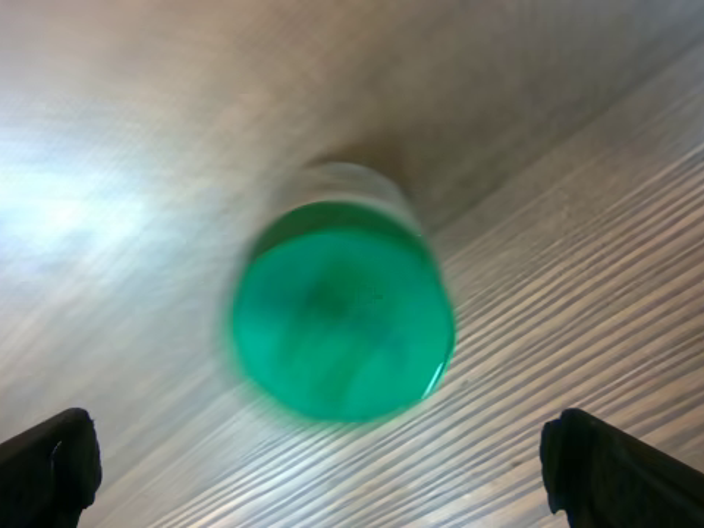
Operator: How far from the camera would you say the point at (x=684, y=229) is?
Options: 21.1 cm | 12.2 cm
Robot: 21.1 cm
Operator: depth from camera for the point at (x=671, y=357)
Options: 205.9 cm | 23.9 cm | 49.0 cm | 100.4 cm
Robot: 23.9 cm
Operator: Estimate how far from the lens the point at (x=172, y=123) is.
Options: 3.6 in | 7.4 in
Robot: 7.4 in
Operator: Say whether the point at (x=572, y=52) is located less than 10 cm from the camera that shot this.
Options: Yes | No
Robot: No
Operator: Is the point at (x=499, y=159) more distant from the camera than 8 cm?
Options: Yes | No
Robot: Yes
